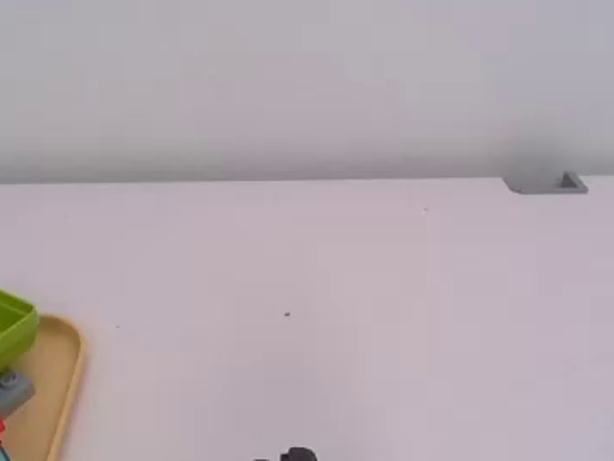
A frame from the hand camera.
<question>the spot at pixel (367, 296) vs the spot at pixel (111, 202), which is further away</question>
<answer>the spot at pixel (111, 202)</answer>
<question>How much distance separates the camera from the spot at pixel (266, 374)?</question>
<answer>about 37.0 centimetres</answer>
<question>Please tell me the depth of the spot at pixel (133, 108) as seen from the camera.</question>
<answer>about 55.0 centimetres</answer>
<question>Please determine whether the spot at pixel (461, 443) is closer to the camera than the spot at pixel (89, 98).</question>
<answer>yes</answer>
<question>If you stretched a string from the spot at pixel (133, 108) straight to the spot at pixel (367, 296), how long would it be?</question>
<answer>about 26.0 centimetres</answer>
<question>Let me know the depth of the spot at pixel (403, 19).</question>
<answer>about 53.1 centimetres</answer>
